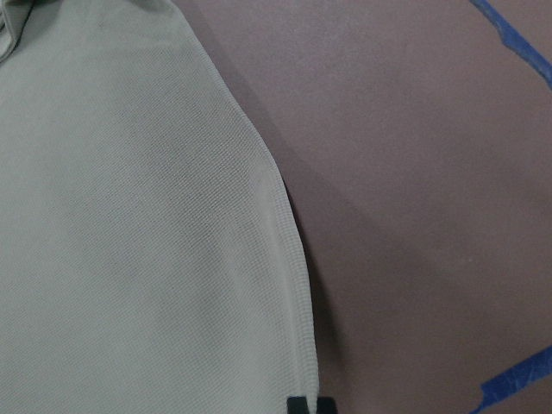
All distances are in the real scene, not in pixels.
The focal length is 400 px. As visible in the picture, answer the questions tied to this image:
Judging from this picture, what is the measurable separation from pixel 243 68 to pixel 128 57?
0.096m

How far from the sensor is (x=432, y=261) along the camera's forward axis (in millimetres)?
210

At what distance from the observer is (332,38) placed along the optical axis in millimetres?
251

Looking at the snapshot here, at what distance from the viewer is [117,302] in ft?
0.859

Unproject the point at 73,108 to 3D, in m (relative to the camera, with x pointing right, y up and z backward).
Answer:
(-0.156, 0.075, -0.306)

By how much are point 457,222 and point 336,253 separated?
0.215 feet

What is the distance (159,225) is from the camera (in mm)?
263

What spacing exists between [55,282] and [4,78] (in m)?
0.188

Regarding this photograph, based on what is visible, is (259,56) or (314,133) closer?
(314,133)

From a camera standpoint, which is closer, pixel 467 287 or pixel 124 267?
pixel 467 287

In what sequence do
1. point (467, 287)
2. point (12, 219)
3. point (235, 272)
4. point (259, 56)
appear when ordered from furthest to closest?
point (12, 219)
point (259, 56)
point (235, 272)
point (467, 287)

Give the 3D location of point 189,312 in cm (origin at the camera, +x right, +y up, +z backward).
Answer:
(-5.4, -6.6, -24.5)

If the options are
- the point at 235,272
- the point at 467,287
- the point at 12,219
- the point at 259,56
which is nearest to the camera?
the point at 467,287

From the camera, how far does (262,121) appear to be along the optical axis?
255mm

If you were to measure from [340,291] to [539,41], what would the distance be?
17.2 cm

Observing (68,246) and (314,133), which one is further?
(68,246)

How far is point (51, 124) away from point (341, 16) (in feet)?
0.757

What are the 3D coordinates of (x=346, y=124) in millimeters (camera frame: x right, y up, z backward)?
(41, 48, -238)

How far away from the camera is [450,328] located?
7.93 inches

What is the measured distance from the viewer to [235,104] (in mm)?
255

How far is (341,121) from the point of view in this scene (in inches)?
9.41

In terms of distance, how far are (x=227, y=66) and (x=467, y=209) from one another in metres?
0.176

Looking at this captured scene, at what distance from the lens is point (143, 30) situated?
29.7 cm
